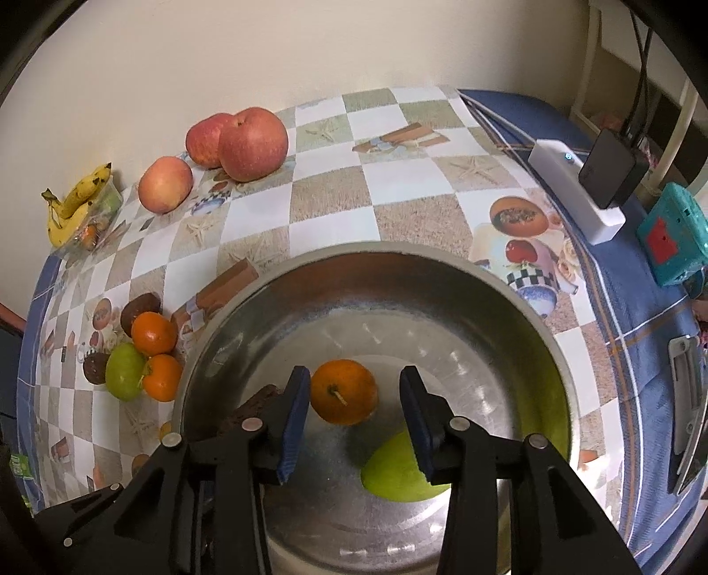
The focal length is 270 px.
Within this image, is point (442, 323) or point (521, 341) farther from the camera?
point (442, 323)

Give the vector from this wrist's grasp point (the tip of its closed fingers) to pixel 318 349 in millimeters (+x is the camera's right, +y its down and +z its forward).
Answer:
(-23, -7, 42)

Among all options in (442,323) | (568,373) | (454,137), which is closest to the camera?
(568,373)

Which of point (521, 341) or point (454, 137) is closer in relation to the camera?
point (521, 341)

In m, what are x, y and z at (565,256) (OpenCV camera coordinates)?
(0.163, -0.037, 0.159)

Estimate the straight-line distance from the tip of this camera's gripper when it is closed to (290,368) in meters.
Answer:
0.06

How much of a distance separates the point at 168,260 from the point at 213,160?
141mm

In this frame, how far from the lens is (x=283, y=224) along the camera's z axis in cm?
21.0

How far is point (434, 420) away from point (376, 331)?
0.305 ft

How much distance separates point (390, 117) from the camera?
26.7 centimetres

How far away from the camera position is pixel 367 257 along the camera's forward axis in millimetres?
159

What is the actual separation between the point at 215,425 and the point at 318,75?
0.42 m

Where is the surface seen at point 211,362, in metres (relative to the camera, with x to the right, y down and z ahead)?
(-0.090, 0.037, 0.153)

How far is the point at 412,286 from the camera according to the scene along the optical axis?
162mm

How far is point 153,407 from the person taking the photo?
0.17 meters

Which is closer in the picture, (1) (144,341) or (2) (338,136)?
(1) (144,341)

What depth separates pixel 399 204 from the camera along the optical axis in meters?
0.20

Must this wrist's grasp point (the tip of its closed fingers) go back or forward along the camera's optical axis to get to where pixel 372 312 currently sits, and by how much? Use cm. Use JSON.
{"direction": "forward", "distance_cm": 4.4}

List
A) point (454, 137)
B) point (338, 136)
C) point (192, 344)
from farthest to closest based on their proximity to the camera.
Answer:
point (338, 136) > point (454, 137) > point (192, 344)

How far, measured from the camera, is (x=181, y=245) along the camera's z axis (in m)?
0.23

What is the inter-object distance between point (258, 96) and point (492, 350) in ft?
1.39

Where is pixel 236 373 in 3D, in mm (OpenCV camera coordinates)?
(-77, 47, 165)

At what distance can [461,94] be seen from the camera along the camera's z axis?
272mm

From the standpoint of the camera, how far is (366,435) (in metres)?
0.15

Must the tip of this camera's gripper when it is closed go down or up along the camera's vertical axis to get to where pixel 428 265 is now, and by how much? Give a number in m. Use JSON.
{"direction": "up", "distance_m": 0.059}

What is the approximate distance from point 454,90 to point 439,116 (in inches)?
2.95

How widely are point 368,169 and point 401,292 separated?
128 millimetres
